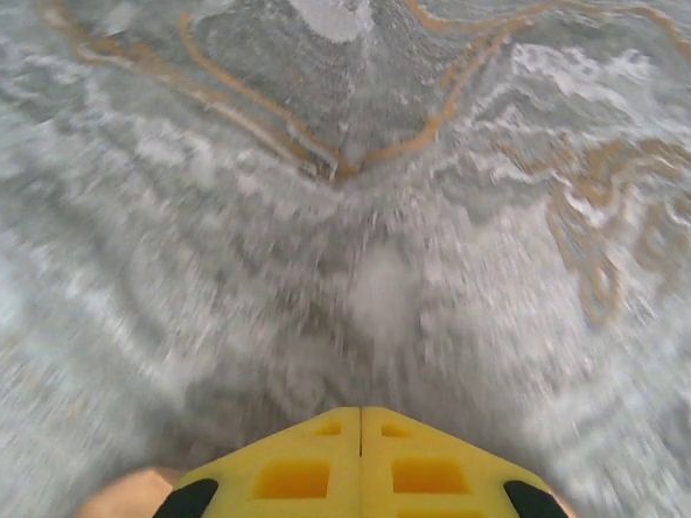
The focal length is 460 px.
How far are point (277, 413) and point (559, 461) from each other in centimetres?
7.7

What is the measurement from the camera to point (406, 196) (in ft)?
0.353

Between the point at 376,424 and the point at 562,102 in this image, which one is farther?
the point at 562,102

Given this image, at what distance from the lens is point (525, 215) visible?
0.360ft

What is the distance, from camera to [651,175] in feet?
0.360

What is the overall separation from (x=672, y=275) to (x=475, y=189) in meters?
0.057

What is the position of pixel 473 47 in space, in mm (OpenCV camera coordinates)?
(29, -48, 103)

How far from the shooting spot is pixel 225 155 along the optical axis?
4.10 inches

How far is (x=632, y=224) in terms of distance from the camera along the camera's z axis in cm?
11.2

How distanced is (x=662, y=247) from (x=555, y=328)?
3.4cm

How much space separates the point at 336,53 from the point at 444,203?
4.2 centimetres

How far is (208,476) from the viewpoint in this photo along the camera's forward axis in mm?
65

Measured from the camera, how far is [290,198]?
10.6 centimetres

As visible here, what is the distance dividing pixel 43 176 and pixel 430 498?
10.3 cm

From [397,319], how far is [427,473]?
4.6cm

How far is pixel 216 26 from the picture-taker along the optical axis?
0.099 meters

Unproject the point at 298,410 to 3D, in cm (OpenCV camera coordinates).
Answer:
(-1.2, 3.8, 11.6)

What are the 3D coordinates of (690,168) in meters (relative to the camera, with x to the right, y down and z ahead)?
(0.085, -0.022, 0.110)

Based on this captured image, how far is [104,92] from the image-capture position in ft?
0.330
